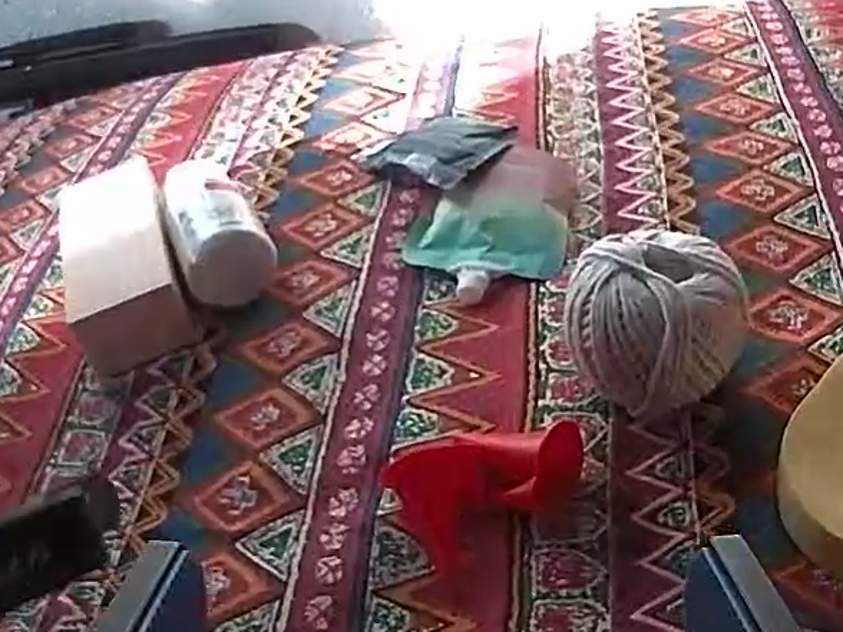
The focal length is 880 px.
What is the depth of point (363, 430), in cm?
35.1
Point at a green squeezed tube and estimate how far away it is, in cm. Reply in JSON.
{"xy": [488, 241], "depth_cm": 40.8}
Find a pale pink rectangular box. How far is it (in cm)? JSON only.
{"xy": [122, 262], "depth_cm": 40.1}
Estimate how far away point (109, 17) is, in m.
0.701
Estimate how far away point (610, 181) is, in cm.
43.4
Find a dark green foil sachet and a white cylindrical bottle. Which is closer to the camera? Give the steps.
Dark green foil sachet: at (445, 148), depth ≈ 44.3 cm
White cylindrical bottle: at (218, 234), depth ≈ 40.2 cm
Depths: 40.2 < 44.3
Answer: white cylindrical bottle
